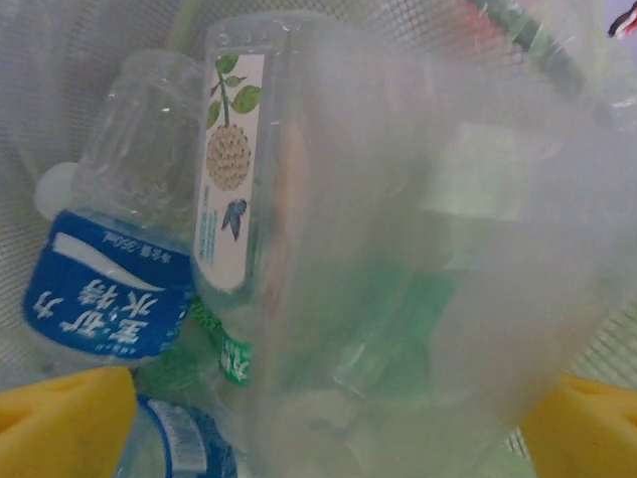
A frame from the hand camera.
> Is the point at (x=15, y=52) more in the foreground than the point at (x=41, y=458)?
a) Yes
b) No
b
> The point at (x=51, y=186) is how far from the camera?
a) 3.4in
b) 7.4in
b
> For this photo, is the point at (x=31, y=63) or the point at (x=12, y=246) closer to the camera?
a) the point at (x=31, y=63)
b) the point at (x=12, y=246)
a
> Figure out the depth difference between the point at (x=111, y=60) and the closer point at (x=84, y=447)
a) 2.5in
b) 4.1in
b
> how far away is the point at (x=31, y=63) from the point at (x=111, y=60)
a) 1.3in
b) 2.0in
a
